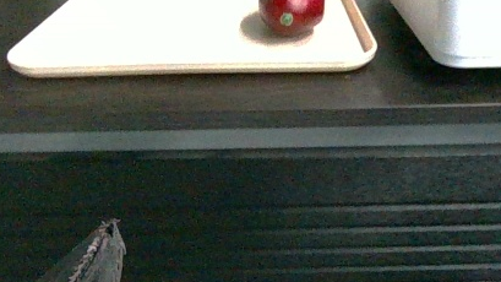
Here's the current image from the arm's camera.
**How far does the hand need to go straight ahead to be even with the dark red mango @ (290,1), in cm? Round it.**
34

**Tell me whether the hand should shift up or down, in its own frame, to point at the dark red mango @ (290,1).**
down

